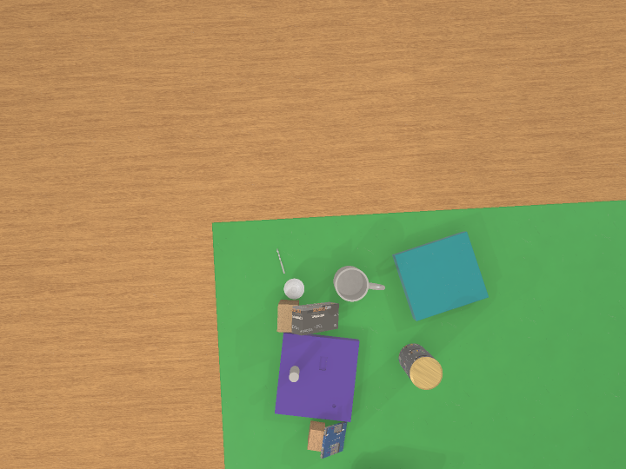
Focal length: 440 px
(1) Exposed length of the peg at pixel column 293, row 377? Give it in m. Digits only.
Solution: 0.048
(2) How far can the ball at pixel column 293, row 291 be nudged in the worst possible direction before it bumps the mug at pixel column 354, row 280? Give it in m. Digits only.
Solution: 0.066
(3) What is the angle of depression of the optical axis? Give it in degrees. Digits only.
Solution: 89
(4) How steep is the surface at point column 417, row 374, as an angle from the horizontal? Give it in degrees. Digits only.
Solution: 1
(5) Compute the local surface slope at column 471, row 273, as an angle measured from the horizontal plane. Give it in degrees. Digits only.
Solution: 0
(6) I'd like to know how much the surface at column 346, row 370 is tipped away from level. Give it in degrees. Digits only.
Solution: 0
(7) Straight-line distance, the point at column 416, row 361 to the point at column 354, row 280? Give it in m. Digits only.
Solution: 0.221
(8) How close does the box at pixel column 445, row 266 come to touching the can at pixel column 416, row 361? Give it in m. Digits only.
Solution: 0.055
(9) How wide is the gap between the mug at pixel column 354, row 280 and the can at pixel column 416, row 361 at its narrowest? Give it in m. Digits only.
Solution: 0.142
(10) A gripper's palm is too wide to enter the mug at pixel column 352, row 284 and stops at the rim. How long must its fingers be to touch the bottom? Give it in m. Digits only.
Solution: 0.074
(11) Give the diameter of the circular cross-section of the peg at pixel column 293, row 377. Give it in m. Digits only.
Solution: 0.021
